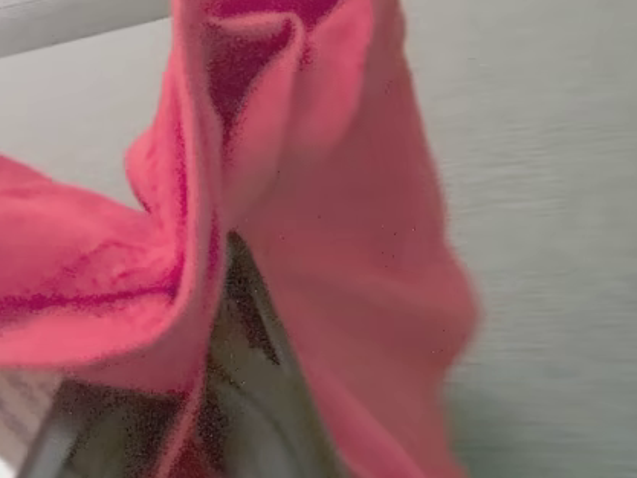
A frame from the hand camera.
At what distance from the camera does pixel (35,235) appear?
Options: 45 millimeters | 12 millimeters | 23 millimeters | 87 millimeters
87 millimeters

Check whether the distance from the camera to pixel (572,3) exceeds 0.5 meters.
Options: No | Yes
No

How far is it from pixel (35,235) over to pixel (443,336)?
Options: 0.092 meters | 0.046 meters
0.092 meters

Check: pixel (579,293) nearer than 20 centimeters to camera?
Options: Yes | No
No

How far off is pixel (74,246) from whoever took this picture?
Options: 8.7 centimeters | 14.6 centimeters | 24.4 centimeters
8.7 centimeters

